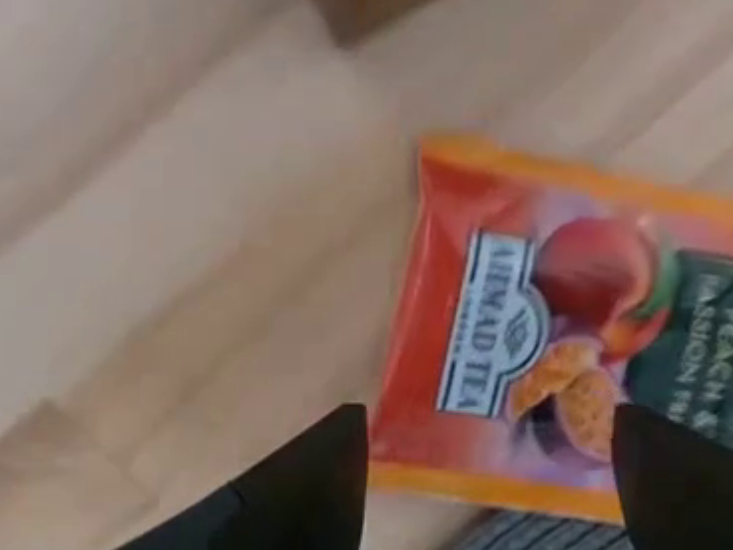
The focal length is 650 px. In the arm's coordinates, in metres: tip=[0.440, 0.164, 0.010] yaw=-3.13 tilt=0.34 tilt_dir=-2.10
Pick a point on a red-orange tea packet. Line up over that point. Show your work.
Red-orange tea packet: at (590, 349)
Where the gripper would land: (480, 424)
Offset right in the image ≈ 0.020 m
Offset up in the image ≈ 0.014 m
Image right, in the arm's axes = (cos(yaw), sin(yaw)) = (cos(-3.13), sin(-3.13)) = (-1.000, -0.012)
Image up, in the arm's axes = (-sin(yaw), cos(yaw)) = (0.012, -1.000)
Move = offset right × image right + offset up × image up = 0.020 × (-1.000, -0.012) + 0.014 × (0.012, -1.000) = (-0.020, -0.014) m
Target = tip + move = (0.440, 0.164) + (-0.020, -0.014) = (0.420, 0.150) m
Length of the move = √((-0.020)² + (-0.014)²) = 0.024 m
Already lined up (within 0.02 m)? 0.024 ≥ 0.02, so no
